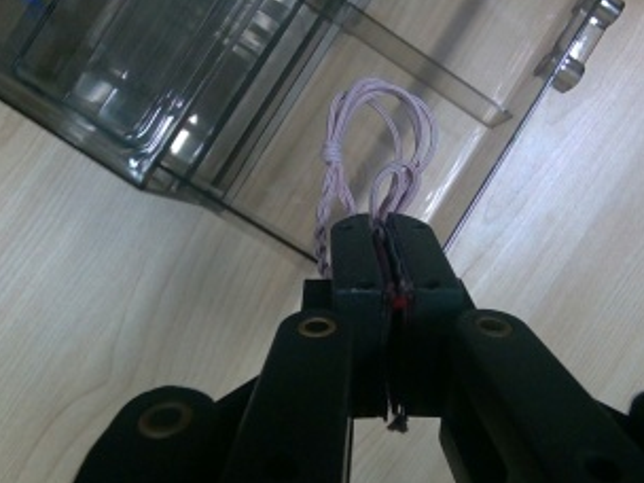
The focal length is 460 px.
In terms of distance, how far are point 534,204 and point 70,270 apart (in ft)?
0.77

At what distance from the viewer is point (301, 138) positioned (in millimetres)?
228

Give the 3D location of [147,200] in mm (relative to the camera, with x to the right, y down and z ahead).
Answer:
(-86, -20, 229)

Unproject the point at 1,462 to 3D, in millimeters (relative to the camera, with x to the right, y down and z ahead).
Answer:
(-159, 110, 232)

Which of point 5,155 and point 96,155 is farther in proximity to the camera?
point 5,155

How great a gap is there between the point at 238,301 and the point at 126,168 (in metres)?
0.12

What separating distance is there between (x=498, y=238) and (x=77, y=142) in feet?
0.62

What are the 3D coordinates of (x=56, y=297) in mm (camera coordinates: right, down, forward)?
(-131, 28, 230)

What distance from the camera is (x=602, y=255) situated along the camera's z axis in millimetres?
230

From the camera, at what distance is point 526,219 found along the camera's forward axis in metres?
0.23

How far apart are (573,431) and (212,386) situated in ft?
0.67

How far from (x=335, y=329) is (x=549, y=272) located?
19.2 cm

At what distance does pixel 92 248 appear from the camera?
0.23 metres

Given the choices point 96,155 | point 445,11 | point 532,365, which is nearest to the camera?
point 532,365

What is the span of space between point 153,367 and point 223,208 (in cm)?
8.8

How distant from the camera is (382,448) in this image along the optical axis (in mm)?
232

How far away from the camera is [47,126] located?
0.12 m

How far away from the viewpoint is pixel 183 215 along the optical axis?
0.751 ft

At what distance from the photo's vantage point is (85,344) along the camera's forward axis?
0.756ft

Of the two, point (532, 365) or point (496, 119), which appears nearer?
point (532, 365)

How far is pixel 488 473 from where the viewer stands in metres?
0.07

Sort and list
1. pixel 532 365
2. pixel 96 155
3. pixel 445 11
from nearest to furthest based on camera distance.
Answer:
1. pixel 532 365
2. pixel 96 155
3. pixel 445 11

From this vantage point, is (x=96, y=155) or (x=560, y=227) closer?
(x=96, y=155)
